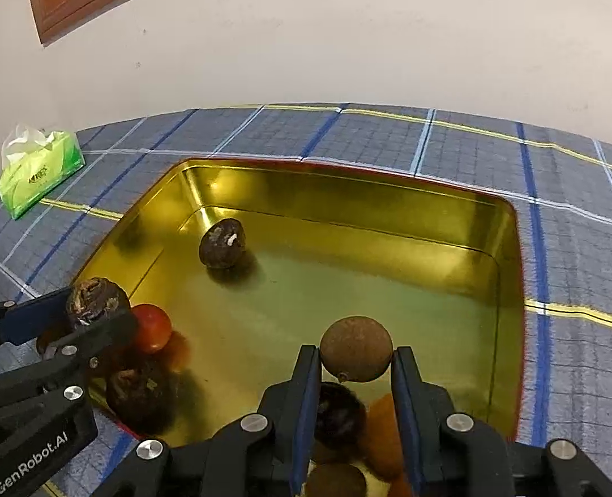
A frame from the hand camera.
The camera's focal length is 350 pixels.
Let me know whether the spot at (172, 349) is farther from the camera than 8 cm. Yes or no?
yes

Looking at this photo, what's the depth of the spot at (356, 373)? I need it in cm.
10.7 cm

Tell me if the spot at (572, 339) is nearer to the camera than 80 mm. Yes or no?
no

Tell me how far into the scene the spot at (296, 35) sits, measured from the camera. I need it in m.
0.459 m

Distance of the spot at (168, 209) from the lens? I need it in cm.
24.9 cm

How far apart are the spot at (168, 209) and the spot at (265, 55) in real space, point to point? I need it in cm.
37.5 cm

